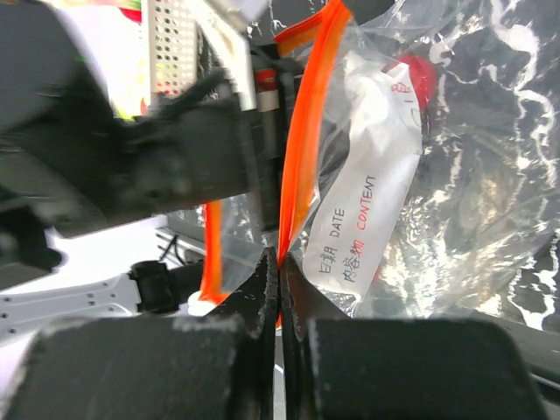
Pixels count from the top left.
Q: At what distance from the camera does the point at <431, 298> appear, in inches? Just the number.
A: 10.4
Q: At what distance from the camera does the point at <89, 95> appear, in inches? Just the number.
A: 4.6
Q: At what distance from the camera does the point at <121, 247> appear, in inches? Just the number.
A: 32.0
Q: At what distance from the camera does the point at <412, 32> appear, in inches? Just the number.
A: 9.6
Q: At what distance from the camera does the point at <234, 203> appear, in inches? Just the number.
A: 19.8
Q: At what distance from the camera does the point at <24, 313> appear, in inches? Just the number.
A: 15.1
